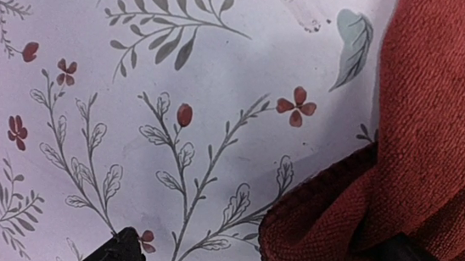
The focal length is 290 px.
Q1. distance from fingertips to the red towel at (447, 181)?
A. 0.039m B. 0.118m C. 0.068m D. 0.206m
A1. C

